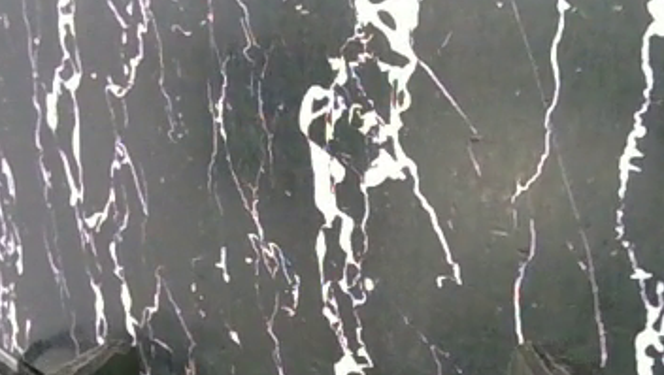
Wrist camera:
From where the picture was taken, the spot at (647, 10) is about 20.6 centimeters away.
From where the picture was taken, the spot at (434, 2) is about 25.5 centimeters away.
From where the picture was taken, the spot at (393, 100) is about 27.5 centimeters away.
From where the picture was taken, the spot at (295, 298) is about 33.4 centimeters away.
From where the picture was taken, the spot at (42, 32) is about 44.9 centimeters away.
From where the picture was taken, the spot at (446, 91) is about 25.8 centimeters away.
